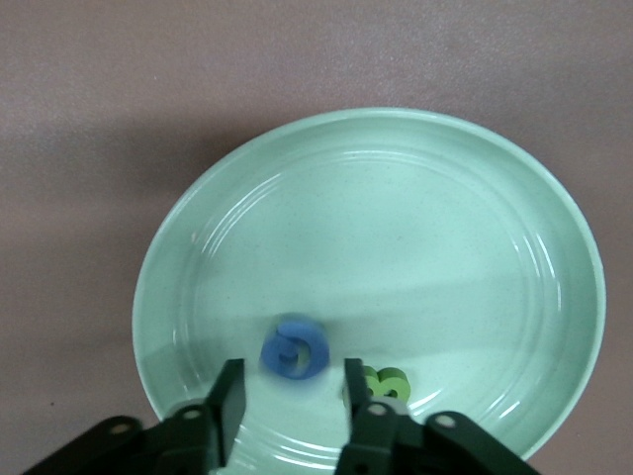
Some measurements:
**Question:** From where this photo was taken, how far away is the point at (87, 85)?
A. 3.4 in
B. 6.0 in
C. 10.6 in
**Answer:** B. 6.0 in

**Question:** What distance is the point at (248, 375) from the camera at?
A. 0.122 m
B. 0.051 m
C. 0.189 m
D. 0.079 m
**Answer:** C. 0.189 m

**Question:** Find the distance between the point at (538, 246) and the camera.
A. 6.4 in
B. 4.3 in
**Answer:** A. 6.4 in

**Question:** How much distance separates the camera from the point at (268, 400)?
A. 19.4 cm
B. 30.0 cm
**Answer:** A. 19.4 cm

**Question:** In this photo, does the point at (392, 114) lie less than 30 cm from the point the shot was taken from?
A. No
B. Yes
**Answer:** B. Yes

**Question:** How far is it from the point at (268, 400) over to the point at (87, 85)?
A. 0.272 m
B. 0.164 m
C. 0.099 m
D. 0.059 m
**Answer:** B. 0.164 m

